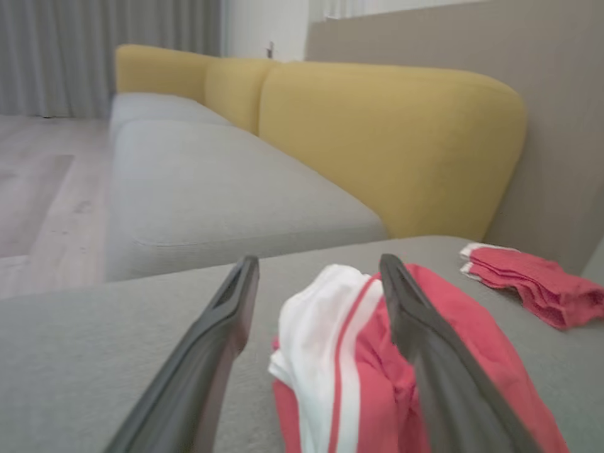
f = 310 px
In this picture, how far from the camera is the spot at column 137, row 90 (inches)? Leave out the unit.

92

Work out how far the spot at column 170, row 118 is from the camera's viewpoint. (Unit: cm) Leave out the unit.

142

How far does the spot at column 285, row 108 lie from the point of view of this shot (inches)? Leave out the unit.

50

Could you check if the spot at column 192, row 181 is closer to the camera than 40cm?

no

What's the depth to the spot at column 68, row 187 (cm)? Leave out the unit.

147

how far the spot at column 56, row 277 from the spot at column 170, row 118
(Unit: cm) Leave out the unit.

83

